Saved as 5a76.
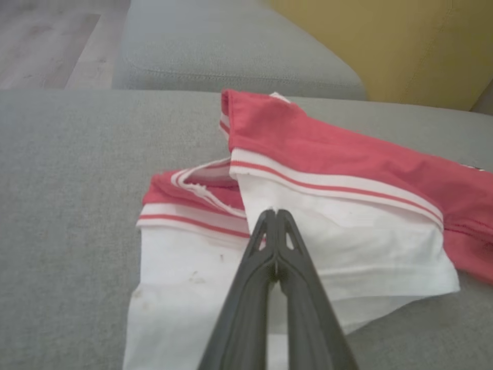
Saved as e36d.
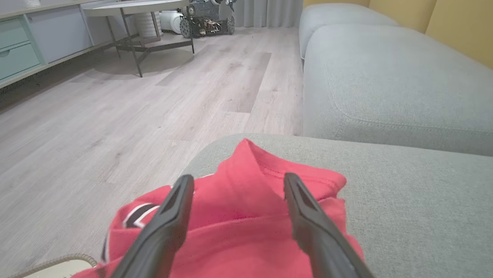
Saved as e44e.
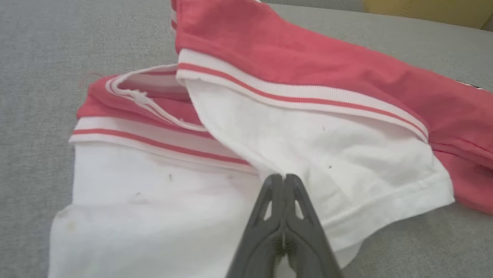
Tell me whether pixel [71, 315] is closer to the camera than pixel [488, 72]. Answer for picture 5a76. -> yes
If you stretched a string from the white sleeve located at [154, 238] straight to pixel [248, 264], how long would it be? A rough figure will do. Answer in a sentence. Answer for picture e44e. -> The white sleeve located at [154, 238] and pixel [248, 264] are 66 mm apart.
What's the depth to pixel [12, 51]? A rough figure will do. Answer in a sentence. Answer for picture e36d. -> The estimated depth of pixel [12, 51] from the camera is 1366 mm.
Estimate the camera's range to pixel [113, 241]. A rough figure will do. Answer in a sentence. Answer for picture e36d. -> In camera coordinates, pixel [113, 241] has a depth of 118 mm.
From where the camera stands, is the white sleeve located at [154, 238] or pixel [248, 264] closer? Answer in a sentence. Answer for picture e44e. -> Of pixel [248, 264] and the white sleeve located at [154, 238], the one nearer the lens is pixel [248, 264].
